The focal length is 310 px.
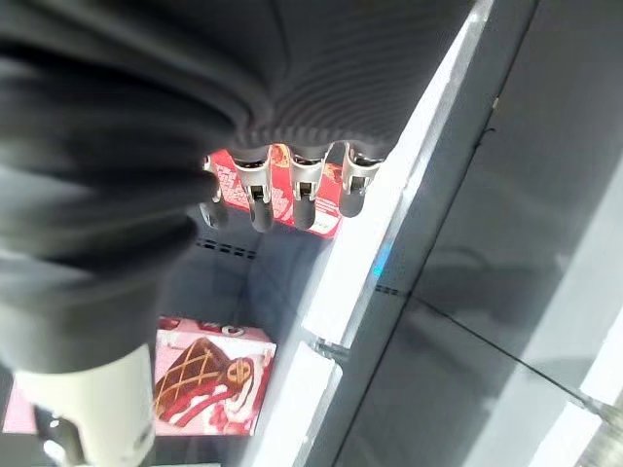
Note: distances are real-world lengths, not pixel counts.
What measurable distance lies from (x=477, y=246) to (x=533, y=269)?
3.50 inches

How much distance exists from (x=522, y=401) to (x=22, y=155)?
52.5 centimetres

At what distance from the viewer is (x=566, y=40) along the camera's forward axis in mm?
431

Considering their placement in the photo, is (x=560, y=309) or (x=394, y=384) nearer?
(x=560, y=309)

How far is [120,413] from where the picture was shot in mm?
61

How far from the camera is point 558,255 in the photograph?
39.4 cm

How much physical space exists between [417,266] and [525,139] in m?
0.258

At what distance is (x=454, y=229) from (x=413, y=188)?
1.194 feet

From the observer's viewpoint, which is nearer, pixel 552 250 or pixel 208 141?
pixel 208 141

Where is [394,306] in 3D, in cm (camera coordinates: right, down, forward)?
(19.7, 11.9, 61.8)

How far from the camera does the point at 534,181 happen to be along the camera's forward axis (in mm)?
436

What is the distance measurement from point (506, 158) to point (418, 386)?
405 mm

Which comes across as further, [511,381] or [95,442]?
[511,381]

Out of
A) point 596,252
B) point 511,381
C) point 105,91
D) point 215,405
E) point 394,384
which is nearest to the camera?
point 105,91

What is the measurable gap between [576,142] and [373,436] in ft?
1.944

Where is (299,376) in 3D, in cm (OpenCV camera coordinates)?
(0.2, 10.3, 24.7)

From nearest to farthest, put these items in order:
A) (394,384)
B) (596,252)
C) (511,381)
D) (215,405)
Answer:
(215,405) < (596,252) < (511,381) < (394,384)

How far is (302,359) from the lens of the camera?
245 millimetres

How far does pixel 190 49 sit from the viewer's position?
45 millimetres

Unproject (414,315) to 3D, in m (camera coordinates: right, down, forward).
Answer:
(0.220, 0.127, 0.577)

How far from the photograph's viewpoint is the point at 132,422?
6.5 cm

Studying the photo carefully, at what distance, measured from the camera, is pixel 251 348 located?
1.071ft

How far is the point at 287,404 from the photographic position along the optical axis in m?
0.251
